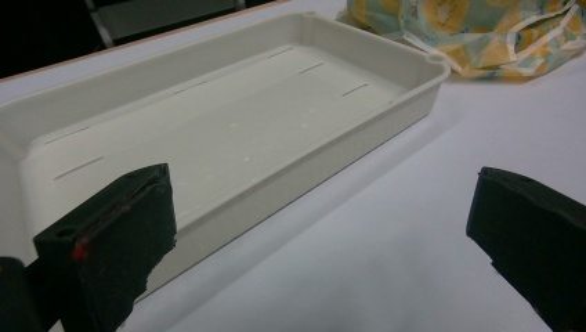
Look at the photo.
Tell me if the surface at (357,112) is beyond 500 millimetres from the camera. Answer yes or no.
No
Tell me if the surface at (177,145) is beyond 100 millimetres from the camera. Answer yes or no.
Yes
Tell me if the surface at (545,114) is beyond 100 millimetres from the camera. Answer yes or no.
Yes
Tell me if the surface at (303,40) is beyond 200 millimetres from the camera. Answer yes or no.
Yes
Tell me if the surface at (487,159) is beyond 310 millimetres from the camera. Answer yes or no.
No
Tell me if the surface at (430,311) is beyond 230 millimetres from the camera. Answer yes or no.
No
